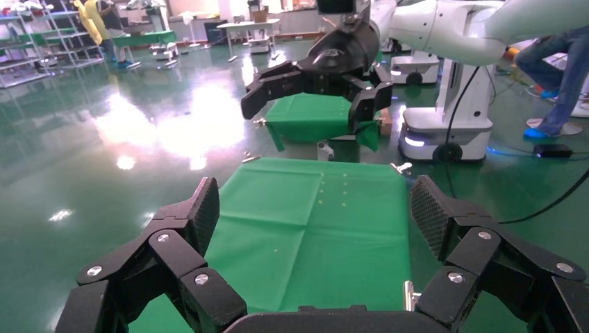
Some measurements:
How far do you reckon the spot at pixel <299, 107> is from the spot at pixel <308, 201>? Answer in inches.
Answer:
~32in.
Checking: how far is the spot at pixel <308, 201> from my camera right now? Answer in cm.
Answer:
~91cm.
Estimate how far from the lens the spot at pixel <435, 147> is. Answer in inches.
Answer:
~81in.
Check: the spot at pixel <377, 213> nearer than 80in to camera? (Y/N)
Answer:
Y.
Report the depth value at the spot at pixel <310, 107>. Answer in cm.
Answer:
~159cm.
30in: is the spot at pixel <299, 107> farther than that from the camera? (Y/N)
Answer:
Y.
